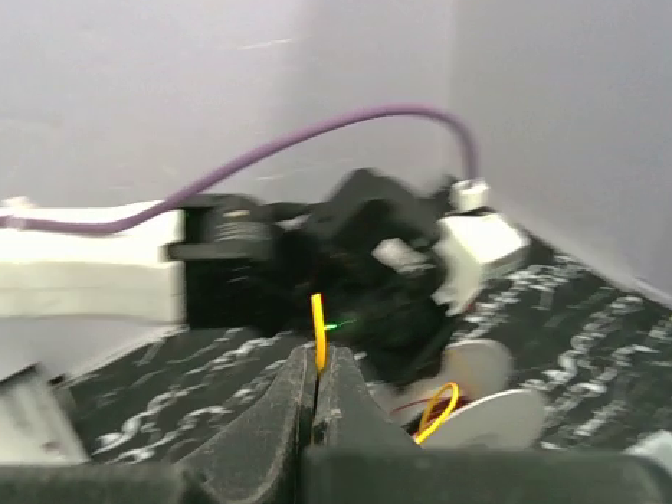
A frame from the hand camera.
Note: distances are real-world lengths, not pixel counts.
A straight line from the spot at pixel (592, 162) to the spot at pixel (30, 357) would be 81.2 cm long.
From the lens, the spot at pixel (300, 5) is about 79.5 cm away.
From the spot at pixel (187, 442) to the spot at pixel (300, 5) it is 55.2 cm.
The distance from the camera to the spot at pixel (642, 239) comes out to 85.9 cm.
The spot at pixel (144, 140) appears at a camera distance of 76.1 cm.
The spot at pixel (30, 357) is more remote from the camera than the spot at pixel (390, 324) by 39.3 cm.
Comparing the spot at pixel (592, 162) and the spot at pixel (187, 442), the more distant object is the spot at pixel (592, 162).
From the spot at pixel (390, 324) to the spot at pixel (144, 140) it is 46.2 cm.
